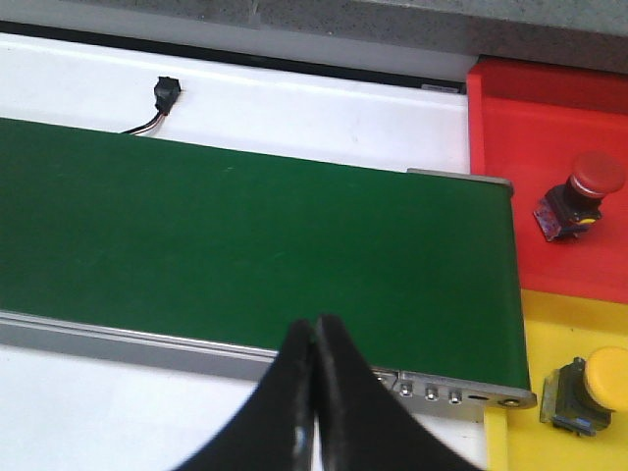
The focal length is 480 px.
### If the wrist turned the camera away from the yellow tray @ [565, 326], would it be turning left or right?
left

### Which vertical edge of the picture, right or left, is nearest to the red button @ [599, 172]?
right

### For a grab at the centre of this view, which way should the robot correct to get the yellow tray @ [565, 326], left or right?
right

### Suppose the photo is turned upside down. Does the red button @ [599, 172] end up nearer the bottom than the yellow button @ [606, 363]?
yes

